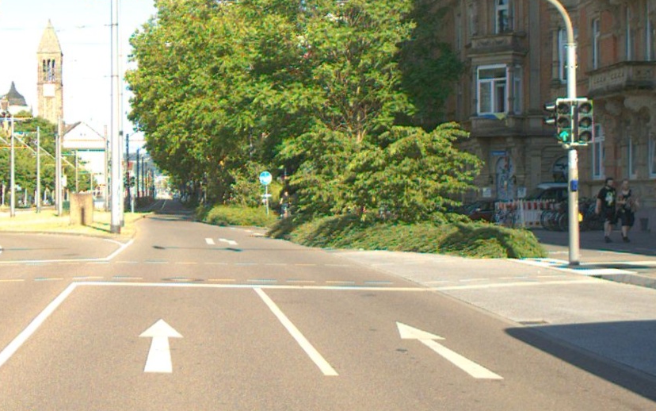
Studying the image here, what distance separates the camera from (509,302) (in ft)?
61.4

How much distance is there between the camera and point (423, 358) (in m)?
12.6

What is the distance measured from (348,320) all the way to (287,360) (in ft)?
13.0

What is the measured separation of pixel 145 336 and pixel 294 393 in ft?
13.3

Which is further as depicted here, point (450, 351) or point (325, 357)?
point (450, 351)

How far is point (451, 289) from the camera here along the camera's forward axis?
21320 millimetres

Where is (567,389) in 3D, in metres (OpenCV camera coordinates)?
(1.97, 1.44, 10.85)

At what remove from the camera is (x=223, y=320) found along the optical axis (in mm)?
15479

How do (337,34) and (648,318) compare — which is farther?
(337,34)

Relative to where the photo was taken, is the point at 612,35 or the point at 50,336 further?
the point at 612,35

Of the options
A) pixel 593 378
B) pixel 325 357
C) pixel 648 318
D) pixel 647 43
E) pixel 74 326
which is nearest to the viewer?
pixel 593 378

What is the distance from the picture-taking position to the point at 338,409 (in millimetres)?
9485

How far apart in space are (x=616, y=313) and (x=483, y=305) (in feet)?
7.13

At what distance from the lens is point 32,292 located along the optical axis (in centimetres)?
1937

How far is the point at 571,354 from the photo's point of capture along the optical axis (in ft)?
43.4

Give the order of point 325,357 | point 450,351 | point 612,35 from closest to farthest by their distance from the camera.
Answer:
1. point 325,357
2. point 450,351
3. point 612,35

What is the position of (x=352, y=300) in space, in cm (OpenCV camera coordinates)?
(34, 132, 1883)

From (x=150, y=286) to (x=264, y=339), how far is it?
22.4ft

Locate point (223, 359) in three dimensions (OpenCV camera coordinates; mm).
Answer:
(-986, 1393, 12117)

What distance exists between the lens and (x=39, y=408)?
9115 mm

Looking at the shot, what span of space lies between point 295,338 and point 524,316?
166 inches

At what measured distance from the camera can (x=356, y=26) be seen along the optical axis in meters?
66.8

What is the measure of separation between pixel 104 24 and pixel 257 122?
21.9 metres
